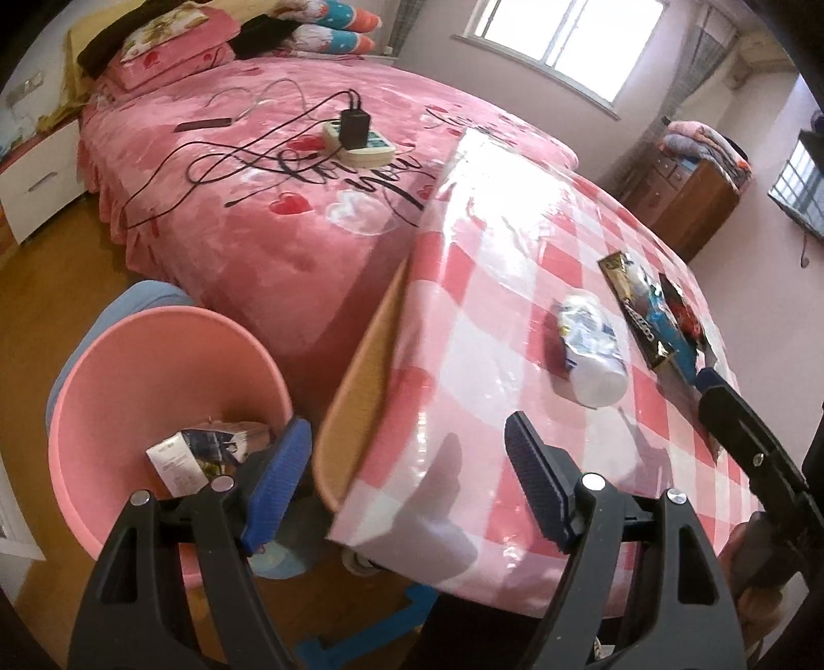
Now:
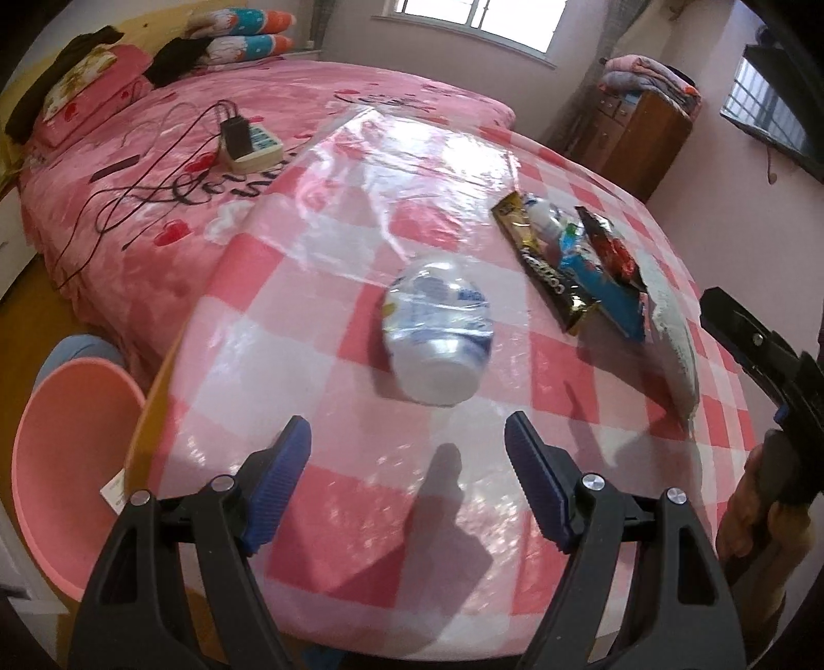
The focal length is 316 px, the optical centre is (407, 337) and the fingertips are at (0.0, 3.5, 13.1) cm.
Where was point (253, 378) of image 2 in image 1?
[474, 363]
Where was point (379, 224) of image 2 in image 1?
[528, 254]
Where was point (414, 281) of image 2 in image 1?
[577, 311]
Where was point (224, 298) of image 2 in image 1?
[446, 289]
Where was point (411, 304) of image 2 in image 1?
[578, 329]
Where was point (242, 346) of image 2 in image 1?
[462, 335]
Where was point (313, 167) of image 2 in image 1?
[467, 187]
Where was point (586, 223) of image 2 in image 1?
[664, 287]
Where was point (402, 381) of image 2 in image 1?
[576, 385]
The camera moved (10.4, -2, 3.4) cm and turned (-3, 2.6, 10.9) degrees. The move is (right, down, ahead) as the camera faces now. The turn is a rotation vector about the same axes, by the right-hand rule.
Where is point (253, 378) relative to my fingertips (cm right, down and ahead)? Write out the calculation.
Same point in image 1: (474, 363)
Lens distortion: too large to triangulate
Depth by eye ≈ 13.8 cm
Right of the camera ≈ -7.4 cm
Down from the camera ≈ 2.0 cm
Offset = (right, down, depth) − fingertips = (-7.4, 2.0, 13.8) − (0.0, 3.5, 13.1) = (-7.4, -1.5, 0.7) cm
Between the fingers? no
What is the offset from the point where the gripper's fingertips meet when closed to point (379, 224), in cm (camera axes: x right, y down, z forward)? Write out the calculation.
Same point in image 1: (528, 254)
Lens distortion: too large to triangulate
Depth by eye ≈ 23.1 cm
Right of the camera ≈ -2.2 cm
Down from the camera ≈ -8.6 cm
Offset = (right, down, depth) − fingertips = (-2.2, -8.6, 23.1) − (0.0, 3.5, 13.1) = (-2.2, -12.1, 10.0) cm
Between the fingers? no
